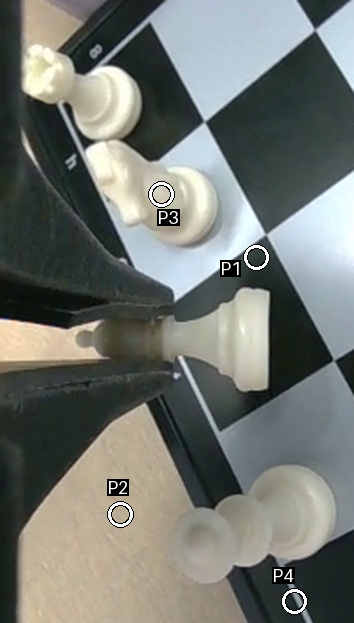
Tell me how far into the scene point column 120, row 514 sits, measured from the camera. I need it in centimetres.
20.3
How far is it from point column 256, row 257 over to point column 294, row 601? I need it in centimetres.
7.3
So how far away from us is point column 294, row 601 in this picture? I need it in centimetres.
15.6
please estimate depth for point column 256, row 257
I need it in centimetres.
16.7
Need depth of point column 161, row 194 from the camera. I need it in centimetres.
16.4
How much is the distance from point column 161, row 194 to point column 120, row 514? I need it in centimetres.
8.9
